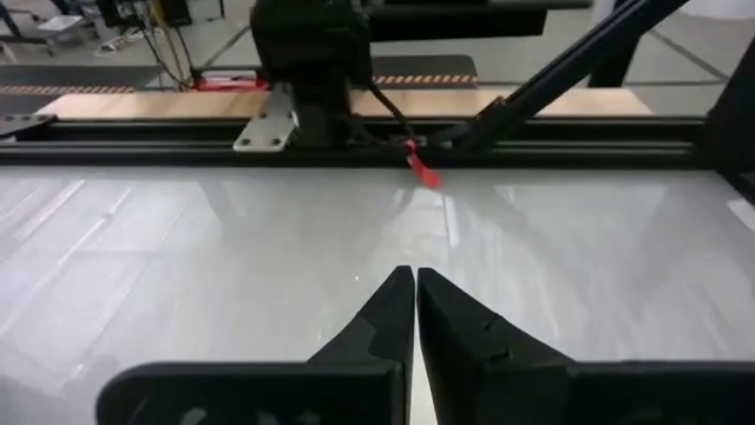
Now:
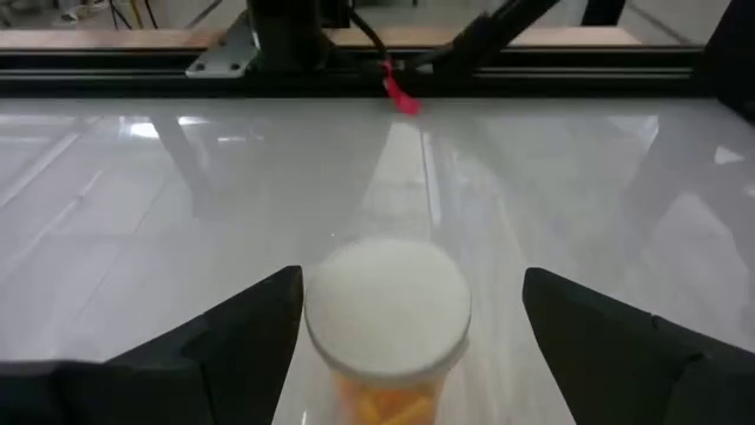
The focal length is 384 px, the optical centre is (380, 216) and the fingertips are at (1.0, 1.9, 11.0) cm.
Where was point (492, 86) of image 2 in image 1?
[508, 159]
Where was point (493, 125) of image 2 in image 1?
[509, 194]
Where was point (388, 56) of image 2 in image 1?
[410, 130]
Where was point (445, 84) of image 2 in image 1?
[464, 157]
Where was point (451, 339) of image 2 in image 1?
out of view
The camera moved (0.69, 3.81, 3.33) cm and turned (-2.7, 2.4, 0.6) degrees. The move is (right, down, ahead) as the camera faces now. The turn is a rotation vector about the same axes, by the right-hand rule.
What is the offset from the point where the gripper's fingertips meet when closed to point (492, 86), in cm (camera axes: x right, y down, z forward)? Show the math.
Match in image 1: (508, 159)
Lens distortion: small
Corrected for the turn = (508, 159) rotated by (2.7, -2.4, -0.6) degrees = (491, 140)
Shift in y = 140 - 86 = 54 px
Pixels from centre = 140 - 216 = -76 px
Depth = (focal length * move down - pixels from centre * move ahead) / shift = (384 * 3.81 - (-76) * 3.33) / 54 = (1463.04 - (-253.08)) / 54 = 1716.12 / 54 = 31.8 cm
Right of the camera = (x - centre x) * depth / focal length = (492 - 380) * 31.8 / 384 = 9.3 cm
Down from the camera = (y - centre y) * depth / focal length = (86 - 216) * 31.8 / 384 = -10.8 cm
Offset = (right, down, depth) - fingertips = (9.3, -10.8, 31.8) - (1.0, 1.9, 11.0) = (8.3, -12.7, 20.8) cm
Between the fingers? no
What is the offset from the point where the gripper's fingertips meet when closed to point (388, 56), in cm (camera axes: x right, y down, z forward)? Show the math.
Match in image 1: (410, 130)
Lens distortion: small
Corrected for the turn = (410, 130) rotated by (2.7, -2.4, -0.6) degrees = (393, 111)
Shift in y = 111 - 56 = 55 px
Pixels from centre = 111 - 216 = -105 px
Depth = (focal length * move down - pixels from centre * move ahead) / shift = (384 * 3.81 - (-105) * 3.33) / 55 = (1463.04 - (-349.65)) / 55 = 1812.69 / 55 = 33.0 cm
Right of the camera = (x - centre x) * depth / focal length = (388 - 380) * 33.0 / 384 = 0.7 cm
Down from the camera = (y - centre y) * depth / focal length = (56 - 216) * 33.0 / 384 = -13.8 cm
Offset = (right, down, depth) - fingertips = (0.7, -13.8, 33.0) - (1.0, 1.9, 11.0) = (-0.3, -15.7, 22.0) cm
Between the fingers? no
